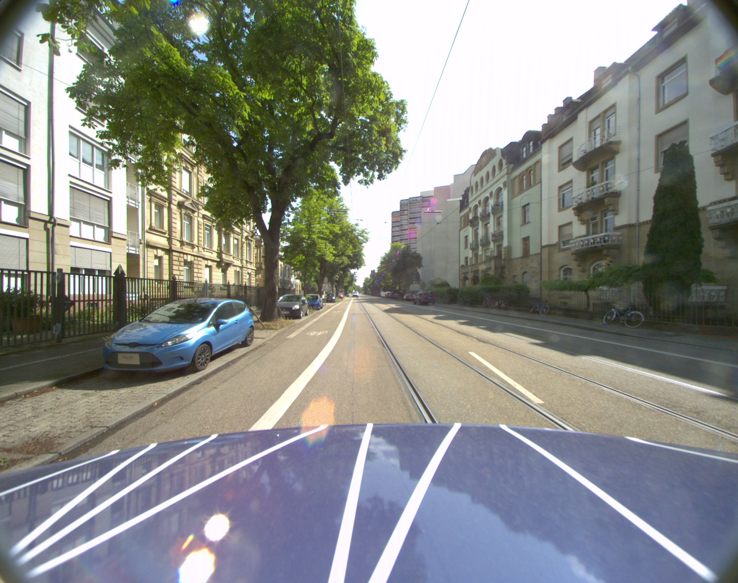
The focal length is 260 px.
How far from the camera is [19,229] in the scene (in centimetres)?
1079

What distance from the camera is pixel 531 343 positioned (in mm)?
8404

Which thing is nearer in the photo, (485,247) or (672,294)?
(672,294)

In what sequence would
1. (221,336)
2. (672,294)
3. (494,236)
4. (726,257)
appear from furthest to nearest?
(494,236) → (726,257) → (672,294) → (221,336)

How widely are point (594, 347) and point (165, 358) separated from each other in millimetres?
10967

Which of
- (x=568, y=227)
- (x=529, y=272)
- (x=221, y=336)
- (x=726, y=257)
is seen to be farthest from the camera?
(x=529, y=272)

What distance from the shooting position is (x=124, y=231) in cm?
1562

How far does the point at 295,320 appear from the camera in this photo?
1570cm

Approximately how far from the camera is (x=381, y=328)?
11.6 m

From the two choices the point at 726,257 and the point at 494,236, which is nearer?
the point at 726,257

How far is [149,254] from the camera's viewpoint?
17684mm

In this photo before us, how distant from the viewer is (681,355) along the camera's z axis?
688cm

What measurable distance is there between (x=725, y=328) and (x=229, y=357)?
52.6 feet

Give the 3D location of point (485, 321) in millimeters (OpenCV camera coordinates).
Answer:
(6535, 1526, 14787)

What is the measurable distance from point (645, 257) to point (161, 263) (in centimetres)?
2800

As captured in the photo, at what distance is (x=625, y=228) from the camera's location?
16.9m

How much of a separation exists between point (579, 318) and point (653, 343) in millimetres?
5163

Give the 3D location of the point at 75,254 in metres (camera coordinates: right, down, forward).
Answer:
(-14.81, -2.03, 13.03)

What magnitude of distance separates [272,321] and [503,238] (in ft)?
94.7

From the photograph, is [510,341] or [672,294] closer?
[510,341]

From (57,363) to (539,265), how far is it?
30923 mm

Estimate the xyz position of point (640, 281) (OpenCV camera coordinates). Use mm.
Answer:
(12264, -582, 11753)

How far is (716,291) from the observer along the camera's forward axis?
12.4m
